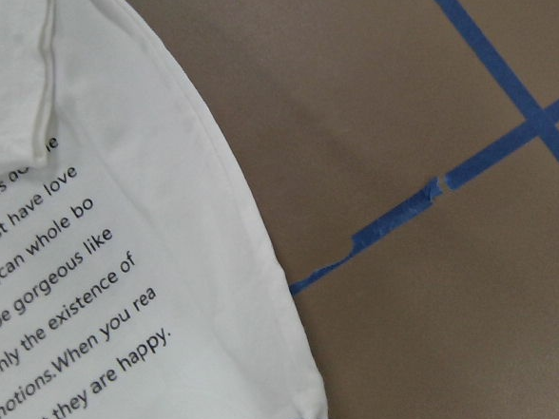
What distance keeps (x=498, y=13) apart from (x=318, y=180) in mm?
138

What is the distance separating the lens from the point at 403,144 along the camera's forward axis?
247 mm

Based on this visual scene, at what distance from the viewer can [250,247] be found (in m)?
0.233

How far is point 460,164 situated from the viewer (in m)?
0.241

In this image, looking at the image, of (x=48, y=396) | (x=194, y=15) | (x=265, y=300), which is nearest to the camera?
(x=265, y=300)

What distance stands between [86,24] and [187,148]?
10.6 cm

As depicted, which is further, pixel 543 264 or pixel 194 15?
pixel 194 15

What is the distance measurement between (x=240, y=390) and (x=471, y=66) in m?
0.216

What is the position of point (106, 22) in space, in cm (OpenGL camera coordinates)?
(-10.5, 11.4, -26.5)

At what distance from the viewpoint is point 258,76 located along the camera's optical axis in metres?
0.262

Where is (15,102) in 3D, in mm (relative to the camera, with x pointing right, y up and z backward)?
(-160, 65, -264)

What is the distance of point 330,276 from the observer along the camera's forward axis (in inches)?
9.58

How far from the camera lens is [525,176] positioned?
0.236 meters

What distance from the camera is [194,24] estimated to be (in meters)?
0.270

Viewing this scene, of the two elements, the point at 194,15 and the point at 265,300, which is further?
the point at 194,15

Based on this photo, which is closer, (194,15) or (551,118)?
(551,118)

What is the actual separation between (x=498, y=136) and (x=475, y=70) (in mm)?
39

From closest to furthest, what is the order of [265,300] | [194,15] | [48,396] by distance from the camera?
[265,300] < [48,396] < [194,15]

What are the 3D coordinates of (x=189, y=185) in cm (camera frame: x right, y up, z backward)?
(-5.0, 1.3, -24.4)

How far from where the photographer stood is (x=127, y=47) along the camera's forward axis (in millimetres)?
262

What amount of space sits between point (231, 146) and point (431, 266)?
131mm

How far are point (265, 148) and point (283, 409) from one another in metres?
0.140

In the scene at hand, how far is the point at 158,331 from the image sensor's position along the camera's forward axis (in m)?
0.241
